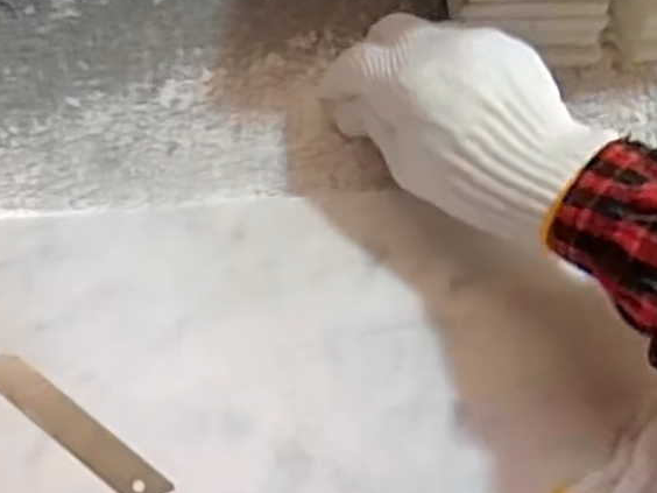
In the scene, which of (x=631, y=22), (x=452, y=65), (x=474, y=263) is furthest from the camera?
(x=631, y=22)

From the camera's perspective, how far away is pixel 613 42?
0.51m

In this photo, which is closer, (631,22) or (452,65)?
(452,65)

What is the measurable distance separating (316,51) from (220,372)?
0.19 m

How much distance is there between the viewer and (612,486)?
1.301ft

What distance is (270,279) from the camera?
0.42 m

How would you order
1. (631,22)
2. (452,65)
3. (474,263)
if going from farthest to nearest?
(631,22), (474,263), (452,65)

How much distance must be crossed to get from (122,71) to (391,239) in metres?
0.17

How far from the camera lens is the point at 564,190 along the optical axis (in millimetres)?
384

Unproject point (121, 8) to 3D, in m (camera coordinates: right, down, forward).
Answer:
(-0.115, -0.132, 0.476)

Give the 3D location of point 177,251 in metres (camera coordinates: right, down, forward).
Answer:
(-0.073, 0.002, 0.422)

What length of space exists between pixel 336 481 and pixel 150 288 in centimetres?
12.0

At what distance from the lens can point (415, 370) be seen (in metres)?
0.42

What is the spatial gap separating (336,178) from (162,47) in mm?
120

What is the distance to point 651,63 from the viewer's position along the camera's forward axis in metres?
0.51

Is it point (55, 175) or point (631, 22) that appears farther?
point (631, 22)

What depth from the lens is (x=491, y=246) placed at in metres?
0.45

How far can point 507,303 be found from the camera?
440 millimetres

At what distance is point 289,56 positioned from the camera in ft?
1.59

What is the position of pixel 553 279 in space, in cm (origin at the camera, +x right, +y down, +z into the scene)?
(10.5, 1.4, 44.6)

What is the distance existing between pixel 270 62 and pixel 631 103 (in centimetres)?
19.5

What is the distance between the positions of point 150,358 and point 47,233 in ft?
0.26

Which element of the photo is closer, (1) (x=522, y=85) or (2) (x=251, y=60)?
(1) (x=522, y=85)
